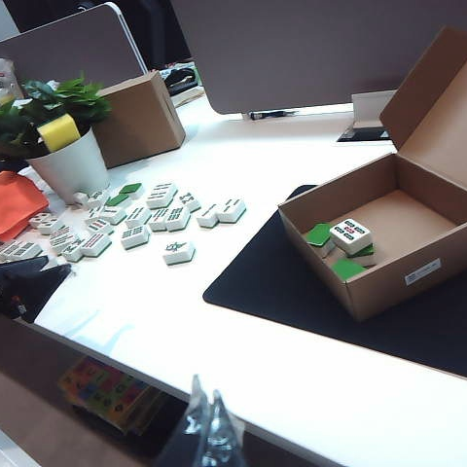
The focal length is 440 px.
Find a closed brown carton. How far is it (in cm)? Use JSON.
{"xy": [137, 117], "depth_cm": 107.8}
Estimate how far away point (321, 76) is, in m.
0.932
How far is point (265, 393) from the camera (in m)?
0.448
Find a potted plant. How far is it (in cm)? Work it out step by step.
Location: (77, 169)
Endpoints: (32, 165), (77, 78)
Apparent size = √((77 - 32)² + (165 - 78)²) = 98 px
Actual size ≈ 22.2 cm
Depth = focal length · actual size / apparent size = 440 · 22.2 / 98 = 99.7 cm
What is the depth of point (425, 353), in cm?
42.2
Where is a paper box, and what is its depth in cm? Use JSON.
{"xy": [439, 258], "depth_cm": 46.4}
